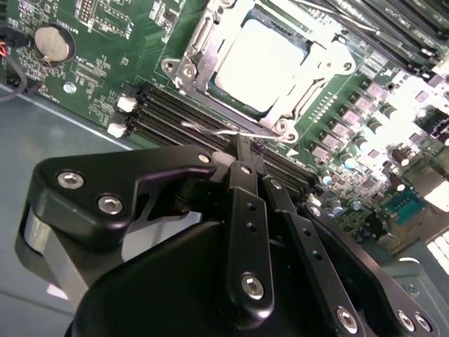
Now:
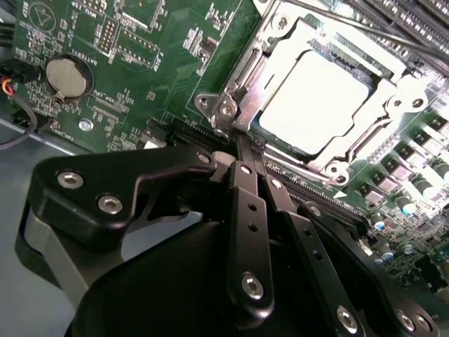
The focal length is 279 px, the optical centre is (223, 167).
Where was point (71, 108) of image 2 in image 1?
[57, 73]
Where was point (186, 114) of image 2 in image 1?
[155, 78]
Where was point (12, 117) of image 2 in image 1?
[6, 79]
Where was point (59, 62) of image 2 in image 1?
[46, 30]
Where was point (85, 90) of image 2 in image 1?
[69, 55]
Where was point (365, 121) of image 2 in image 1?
[304, 81]
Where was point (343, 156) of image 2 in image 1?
[290, 115]
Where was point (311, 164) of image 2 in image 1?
[262, 122]
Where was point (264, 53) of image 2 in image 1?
[214, 21]
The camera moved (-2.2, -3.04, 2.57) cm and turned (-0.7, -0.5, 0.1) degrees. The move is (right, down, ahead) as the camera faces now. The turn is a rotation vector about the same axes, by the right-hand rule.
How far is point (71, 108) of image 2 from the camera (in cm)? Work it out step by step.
Same point in image 1: (57, 73)
Lens distortion: small
Without the rotation = (57, 73) rotated by (0.7, 0.5, -0.1) degrees = (59, 70)
Shift in y = 70 - 108 = -38 px
Pixels from centre = 70 - 167 = -97 px
Depth = (focal length · move down - pixels from centre · move ahead) / shift = (279 · (-3.04) - (-97) · 2.57) / (-38) = (-848.16 - (-249.29)) / (-38) = -598.87 / (-38) = 15.8 cm
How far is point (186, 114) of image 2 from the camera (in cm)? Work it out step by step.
Same point in image 1: (155, 78)
Lens distortion: small
Without the rotation = (155, 78) rotated by (0.7, 0.5, -0.1) degrees = (157, 75)
Shift in y = 75 - 114 = -39 px
Pixels from centre = 75 - 167 = -92 px
Depth = (focal length · move down - pixels from centre · move ahead) / shift = (279 · (-3.04) - (-92) · 2.57) / (-39) = (-848.16 - (-236.44)) / (-39) = -611.72 / (-39) = 15.7 cm
